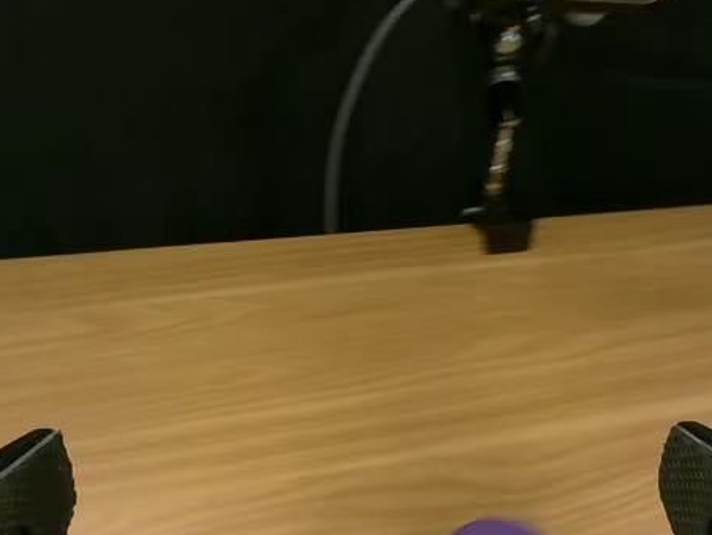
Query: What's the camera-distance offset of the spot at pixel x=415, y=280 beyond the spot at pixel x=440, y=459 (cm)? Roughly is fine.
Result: about 13 cm
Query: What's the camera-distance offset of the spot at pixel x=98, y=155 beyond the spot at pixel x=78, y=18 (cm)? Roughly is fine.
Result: about 9 cm
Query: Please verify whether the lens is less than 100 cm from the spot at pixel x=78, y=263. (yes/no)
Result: yes
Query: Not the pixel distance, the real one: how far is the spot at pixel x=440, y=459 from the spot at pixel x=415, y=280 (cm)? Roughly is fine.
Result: about 17 cm
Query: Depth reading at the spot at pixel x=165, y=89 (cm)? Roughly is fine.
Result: about 57 cm
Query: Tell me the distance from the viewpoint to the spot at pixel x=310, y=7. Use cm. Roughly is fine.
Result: about 55 cm
